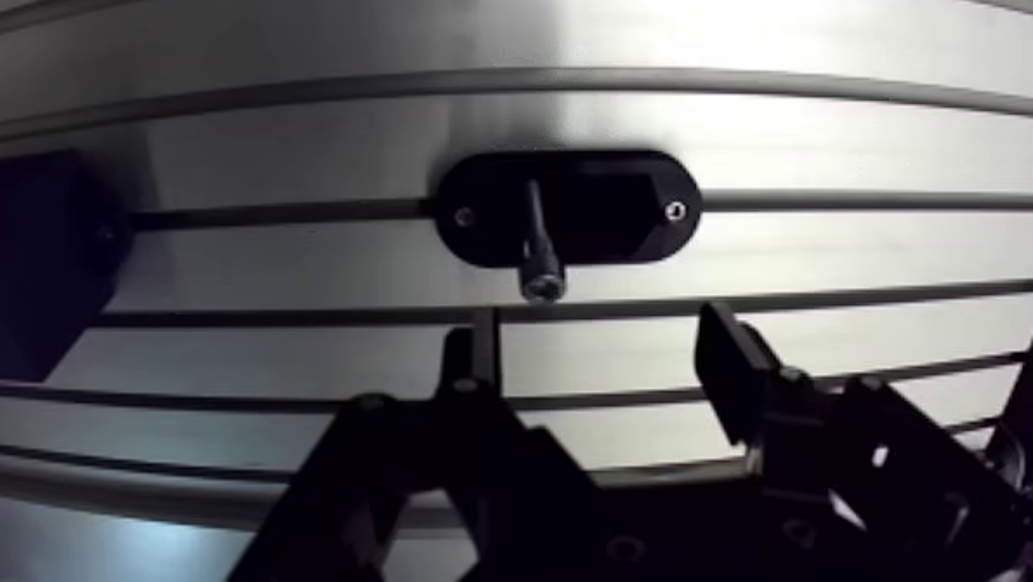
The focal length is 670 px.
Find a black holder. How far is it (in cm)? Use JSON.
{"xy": [629, 209], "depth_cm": 25.2}
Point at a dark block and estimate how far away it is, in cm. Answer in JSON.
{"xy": [13, 259], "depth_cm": 20.5}
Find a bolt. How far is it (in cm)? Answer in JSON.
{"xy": [540, 242], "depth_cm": 22.5}
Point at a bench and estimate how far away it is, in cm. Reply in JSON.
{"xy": [792, 35], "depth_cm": 22.9}
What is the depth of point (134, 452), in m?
0.329
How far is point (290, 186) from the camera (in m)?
0.259
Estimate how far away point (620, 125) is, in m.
0.248
